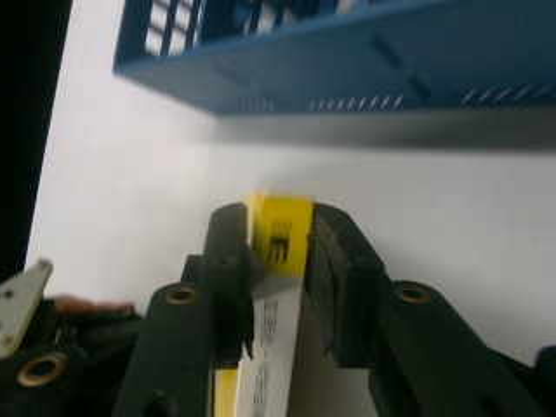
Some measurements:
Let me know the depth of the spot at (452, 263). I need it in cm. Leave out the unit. 18.1
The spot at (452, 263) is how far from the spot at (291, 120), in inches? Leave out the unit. 5.1
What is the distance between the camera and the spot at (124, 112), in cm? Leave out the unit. 39.0
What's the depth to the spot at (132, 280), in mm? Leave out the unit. 339
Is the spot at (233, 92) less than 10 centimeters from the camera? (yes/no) No.
